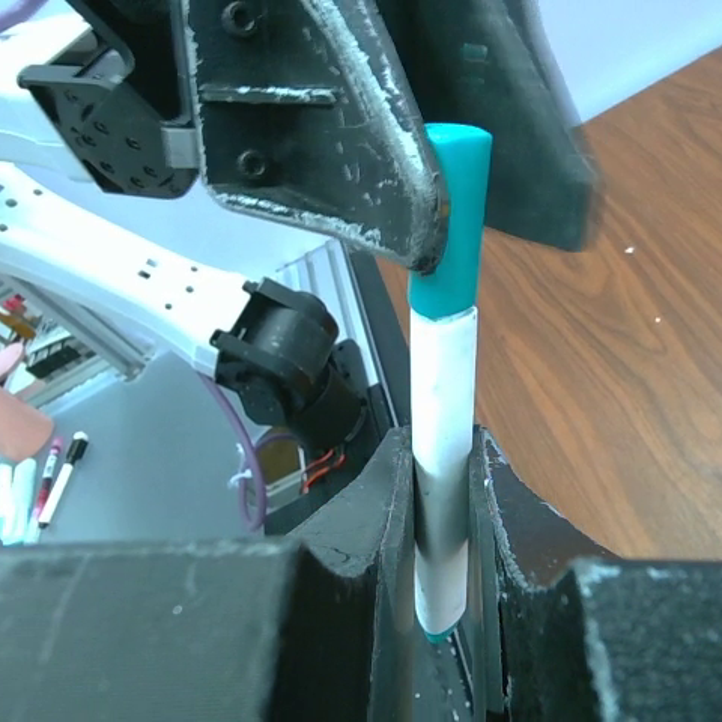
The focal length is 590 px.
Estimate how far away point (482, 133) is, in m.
0.090
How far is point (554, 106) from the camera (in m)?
0.098
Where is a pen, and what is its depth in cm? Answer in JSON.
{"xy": [80, 442], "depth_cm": 66.1}
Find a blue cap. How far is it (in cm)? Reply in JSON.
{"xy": [441, 294], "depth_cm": 10.0}
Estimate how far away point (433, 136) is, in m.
0.088
